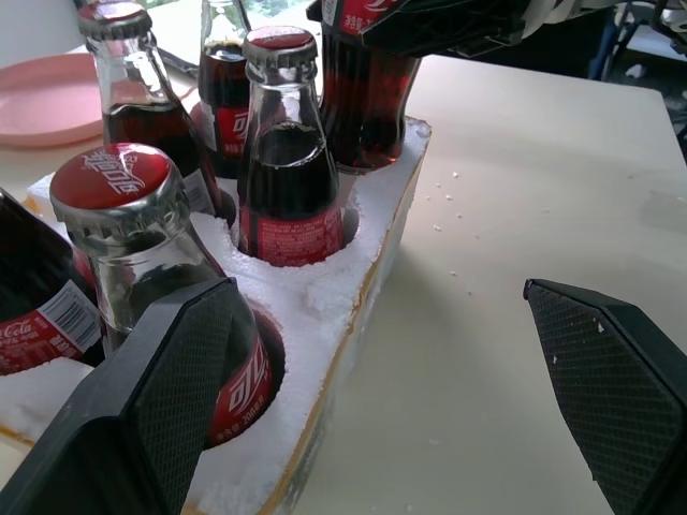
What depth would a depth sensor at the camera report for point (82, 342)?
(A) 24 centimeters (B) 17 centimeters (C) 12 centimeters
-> B
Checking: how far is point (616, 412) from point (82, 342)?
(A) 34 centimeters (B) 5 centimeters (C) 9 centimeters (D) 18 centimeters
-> D
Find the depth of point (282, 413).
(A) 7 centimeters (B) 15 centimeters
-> B
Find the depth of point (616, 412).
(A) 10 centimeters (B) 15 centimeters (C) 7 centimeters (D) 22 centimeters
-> C
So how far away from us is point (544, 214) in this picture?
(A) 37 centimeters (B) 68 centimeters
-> A
